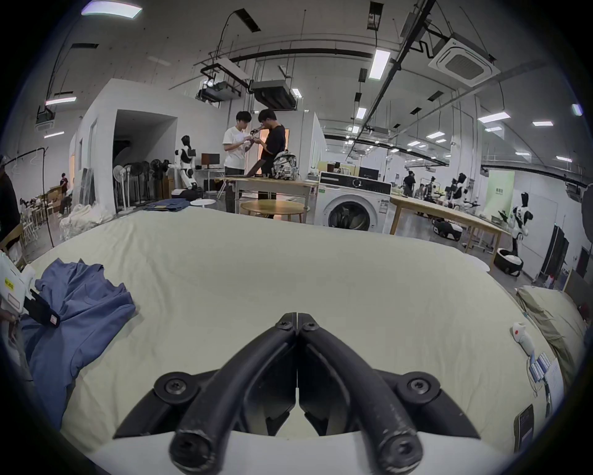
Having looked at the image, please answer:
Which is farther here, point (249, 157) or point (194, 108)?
point (249, 157)

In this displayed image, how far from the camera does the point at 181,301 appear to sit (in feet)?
1.015

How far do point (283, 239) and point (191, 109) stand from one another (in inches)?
228.23

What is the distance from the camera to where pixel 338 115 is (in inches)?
277.37

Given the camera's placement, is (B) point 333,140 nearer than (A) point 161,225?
No

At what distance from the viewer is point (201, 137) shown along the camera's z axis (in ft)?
14.685

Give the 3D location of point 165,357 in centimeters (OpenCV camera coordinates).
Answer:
(-21.5, 19.5, 18.9)

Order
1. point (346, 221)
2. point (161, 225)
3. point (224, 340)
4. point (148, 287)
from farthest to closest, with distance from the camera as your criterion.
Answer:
point (346, 221), point (161, 225), point (148, 287), point (224, 340)

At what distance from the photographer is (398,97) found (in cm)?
539.8

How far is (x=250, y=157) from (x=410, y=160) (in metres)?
7.080

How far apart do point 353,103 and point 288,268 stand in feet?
30.246

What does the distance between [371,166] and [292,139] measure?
3.909 meters

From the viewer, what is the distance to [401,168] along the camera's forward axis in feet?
22.360

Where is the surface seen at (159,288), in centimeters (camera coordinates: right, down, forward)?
(-32.6, 12.2, 32.4)

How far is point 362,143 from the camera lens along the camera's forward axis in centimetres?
699.2

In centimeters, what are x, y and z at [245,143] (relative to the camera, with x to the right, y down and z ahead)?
(-72.0, -133.4, 220.1)

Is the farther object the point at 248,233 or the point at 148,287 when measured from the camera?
the point at 248,233

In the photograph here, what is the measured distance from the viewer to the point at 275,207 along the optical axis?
1831 mm

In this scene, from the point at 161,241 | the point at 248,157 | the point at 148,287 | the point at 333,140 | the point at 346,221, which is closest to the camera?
the point at 148,287

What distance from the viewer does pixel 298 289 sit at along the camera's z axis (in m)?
0.410

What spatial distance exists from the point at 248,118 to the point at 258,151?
14.843ft

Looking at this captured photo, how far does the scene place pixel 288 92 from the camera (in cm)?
438.2

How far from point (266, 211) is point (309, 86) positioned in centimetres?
796.4
